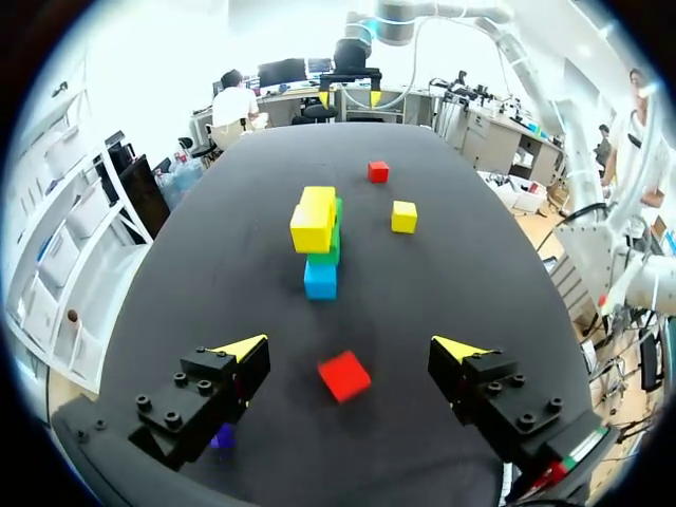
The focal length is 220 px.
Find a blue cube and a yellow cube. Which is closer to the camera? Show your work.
Blue cube: at (320, 279), depth ≈ 21.2 cm
Yellow cube: at (405, 213), depth ≈ 28.0 cm
Depths: 21.2 < 28.0
Closer: blue cube
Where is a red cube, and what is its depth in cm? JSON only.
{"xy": [343, 375], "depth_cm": 15.4}
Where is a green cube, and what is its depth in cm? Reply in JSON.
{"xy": [313, 259], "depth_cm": 21.8}
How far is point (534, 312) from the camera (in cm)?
20.9
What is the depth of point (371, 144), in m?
0.526
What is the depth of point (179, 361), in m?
0.170
